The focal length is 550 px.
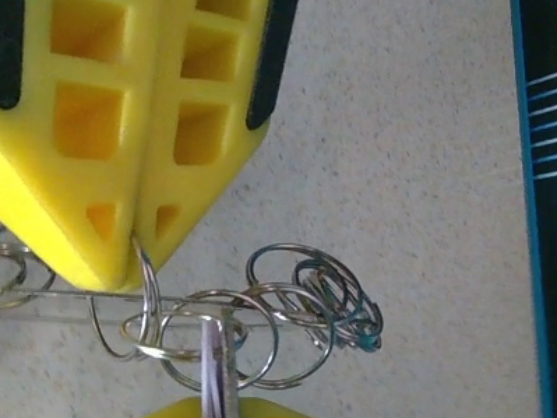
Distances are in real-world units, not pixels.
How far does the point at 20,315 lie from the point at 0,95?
0.23 m

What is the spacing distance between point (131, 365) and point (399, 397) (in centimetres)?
22.3

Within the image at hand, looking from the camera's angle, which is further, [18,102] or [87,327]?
[87,327]

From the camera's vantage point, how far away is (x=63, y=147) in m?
0.08

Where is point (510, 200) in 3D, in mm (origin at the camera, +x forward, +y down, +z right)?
(571, -8, 229)

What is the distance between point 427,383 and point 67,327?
0.972 ft

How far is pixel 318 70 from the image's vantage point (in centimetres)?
42.9

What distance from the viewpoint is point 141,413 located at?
29.3 cm

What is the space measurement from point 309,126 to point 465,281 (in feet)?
0.69

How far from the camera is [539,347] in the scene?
56.6 cm

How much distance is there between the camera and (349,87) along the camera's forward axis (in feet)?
1.47

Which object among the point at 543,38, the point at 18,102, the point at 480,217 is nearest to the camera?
the point at 18,102

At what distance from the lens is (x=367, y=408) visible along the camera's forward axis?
15.77 inches

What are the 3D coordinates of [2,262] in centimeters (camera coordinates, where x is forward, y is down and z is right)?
(26.0, 2.7, -13.9)

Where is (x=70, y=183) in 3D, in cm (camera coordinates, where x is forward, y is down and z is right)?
(7.4, -0.4, -2.9)

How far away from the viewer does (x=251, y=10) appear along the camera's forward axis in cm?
8.8

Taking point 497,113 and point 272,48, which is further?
point 497,113

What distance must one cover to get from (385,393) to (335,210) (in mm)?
142

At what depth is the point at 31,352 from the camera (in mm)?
262

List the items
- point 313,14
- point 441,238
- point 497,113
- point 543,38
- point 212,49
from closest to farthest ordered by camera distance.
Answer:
point 212,49 → point 313,14 → point 441,238 → point 497,113 → point 543,38

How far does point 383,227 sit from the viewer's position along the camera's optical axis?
44.4 cm

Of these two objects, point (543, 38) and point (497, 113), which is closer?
point (497, 113)

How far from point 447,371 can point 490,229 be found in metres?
0.15
